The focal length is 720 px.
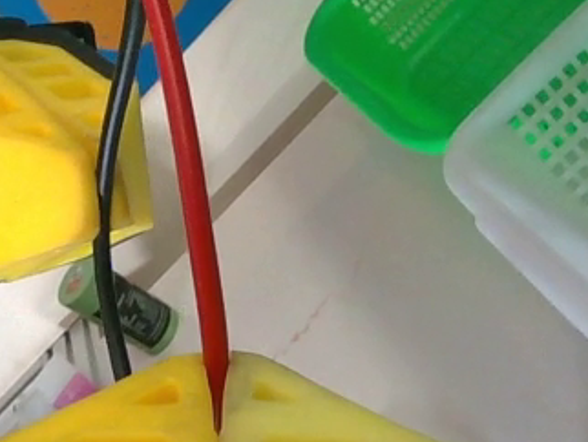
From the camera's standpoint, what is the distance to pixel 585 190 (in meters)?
0.451

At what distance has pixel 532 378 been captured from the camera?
1.456 ft

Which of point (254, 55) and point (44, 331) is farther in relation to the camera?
point (44, 331)

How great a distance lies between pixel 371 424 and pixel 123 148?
2.78 inches

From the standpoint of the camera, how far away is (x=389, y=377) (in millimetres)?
507

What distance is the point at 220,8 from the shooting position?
27.02 inches

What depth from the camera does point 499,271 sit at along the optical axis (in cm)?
49.5

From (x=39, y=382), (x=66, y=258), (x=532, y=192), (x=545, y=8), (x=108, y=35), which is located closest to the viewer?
(x=66, y=258)

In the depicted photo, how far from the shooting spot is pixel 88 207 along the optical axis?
11.8 centimetres

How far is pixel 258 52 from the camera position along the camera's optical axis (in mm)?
725

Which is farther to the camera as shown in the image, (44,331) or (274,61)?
(44,331)

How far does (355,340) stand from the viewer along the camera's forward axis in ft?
1.779

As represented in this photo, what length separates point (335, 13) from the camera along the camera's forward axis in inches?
24.39

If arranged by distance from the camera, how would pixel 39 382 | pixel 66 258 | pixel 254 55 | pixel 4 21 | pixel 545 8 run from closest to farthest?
1. pixel 66 258
2. pixel 4 21
3. pixel 545 8
4. pixel 254 55
5. pixel 39 382

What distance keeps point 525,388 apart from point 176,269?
39.2 cm

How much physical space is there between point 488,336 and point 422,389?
0.177 ft

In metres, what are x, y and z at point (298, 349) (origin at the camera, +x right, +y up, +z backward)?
(0.002, -0.098, -0.574)

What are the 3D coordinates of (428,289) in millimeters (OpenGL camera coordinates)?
(92, -46, -523)

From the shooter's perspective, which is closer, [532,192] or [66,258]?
[66,258]

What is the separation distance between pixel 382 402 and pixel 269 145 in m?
0.351

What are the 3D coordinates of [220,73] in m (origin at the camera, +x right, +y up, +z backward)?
(-0.076, 0.150, -0.722)

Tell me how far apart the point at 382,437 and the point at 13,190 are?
75mm

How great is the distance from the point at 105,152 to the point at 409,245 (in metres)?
0.454
